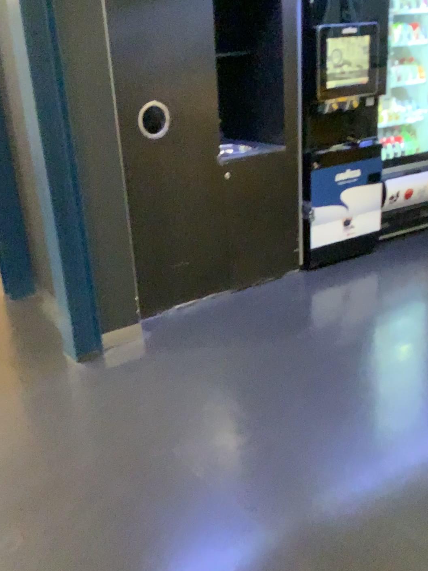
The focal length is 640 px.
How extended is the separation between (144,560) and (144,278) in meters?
1.93

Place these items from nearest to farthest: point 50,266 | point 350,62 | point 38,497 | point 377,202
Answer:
1. point 38,497
2. point 50,266
3. point 350,62
4. point 377,202

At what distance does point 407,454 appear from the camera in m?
2.38

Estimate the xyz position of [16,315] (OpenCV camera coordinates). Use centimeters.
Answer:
(-120, 18, 388)

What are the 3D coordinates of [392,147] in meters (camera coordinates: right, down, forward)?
(1.33, -1.02, 4.77)

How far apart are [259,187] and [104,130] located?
3.89 ft

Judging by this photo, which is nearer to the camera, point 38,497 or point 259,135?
point 38,497

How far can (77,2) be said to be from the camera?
2793mm

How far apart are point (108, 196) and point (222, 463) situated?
5.03ft

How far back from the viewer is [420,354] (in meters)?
3.11

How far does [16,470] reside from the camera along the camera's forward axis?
2425mm

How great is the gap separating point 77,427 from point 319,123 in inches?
101

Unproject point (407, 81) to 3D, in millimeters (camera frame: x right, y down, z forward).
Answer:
(1454, -1529, 4799)

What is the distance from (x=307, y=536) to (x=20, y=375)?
1.73 m

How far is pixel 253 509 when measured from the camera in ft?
7.05

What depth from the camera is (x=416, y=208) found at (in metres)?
4.97

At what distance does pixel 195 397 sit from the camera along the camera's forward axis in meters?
2.87

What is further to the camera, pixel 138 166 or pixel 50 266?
pixel 138 166

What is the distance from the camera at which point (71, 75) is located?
2.89 m

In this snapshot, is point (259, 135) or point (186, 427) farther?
point (259, 135)

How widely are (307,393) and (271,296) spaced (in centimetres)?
115

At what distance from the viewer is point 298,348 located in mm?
3260

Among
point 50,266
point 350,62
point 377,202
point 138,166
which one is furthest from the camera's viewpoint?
point 377,202
